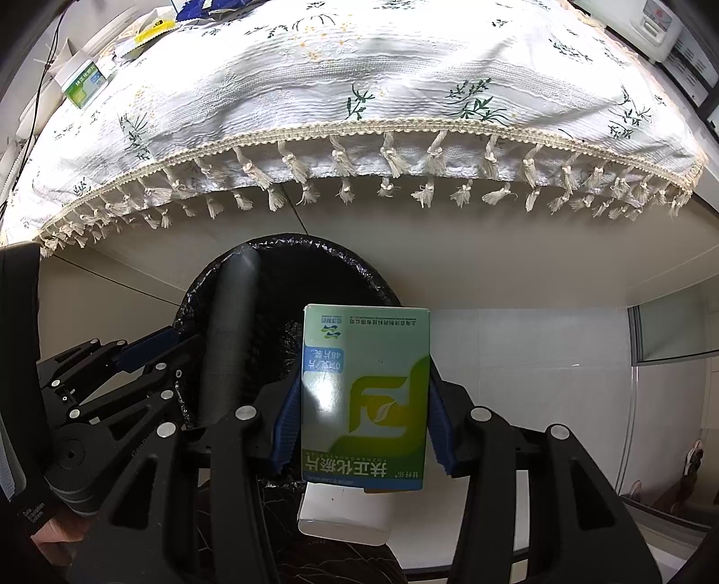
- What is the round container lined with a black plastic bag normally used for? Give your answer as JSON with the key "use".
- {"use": "holding trash"}
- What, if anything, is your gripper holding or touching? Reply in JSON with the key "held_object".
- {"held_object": "green box"}
- point column 400, row 486 or point column 159, row 163 nearer to camera
- Point column 400, row 486
- For this image, is the camera closer to point column 495, row 165 or not, when compared with point column 421, row 94?
- No
- What is the range offset of point column 478, row 398 behind point column 314, row 283? Write numbers in words.
- Forty-three centimetres
- depth of the green medicine box @ column 366, row 395
Write numbers in words.
- Ten centimetres
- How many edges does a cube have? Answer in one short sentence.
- A cube has twelve edges.
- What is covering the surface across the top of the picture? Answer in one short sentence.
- It is a white cloth with a plant pattern and a tasseled edge.
